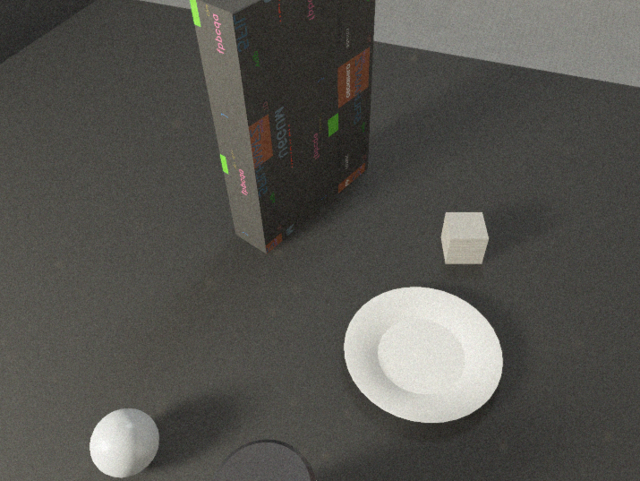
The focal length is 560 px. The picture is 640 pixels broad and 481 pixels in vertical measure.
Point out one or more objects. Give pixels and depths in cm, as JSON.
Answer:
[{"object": "box", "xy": [287, 91], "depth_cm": 56.4}, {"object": "ball", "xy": [124, 442], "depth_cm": 46.6}, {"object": "block", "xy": [464, 237], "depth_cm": 62.8}, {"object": "plate", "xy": [423, 355], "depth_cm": 57.0}]

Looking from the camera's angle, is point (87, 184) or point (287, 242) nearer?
point (287, 242)

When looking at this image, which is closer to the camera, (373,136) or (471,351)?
(471,351)

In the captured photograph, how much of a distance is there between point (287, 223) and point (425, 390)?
257 millimetres

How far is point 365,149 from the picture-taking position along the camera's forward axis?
0.748 meters

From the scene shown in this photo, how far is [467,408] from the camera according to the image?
0.518 meters

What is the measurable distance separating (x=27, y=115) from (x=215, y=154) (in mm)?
328

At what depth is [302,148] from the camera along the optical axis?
631mm

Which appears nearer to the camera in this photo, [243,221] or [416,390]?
[416,390]

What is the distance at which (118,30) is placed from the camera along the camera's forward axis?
3.530ft

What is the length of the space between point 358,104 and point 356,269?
0.199 meters

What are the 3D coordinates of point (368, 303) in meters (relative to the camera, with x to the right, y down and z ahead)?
(0.052, 0.067, 0.603)

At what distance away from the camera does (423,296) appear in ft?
2.001

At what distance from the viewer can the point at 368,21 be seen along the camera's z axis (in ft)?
2.025

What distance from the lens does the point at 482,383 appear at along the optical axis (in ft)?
1.762

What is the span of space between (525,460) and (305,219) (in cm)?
36.7

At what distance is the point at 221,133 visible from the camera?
22.83 inches

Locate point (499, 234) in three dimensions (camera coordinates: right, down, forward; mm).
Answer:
(220, -8, 688)
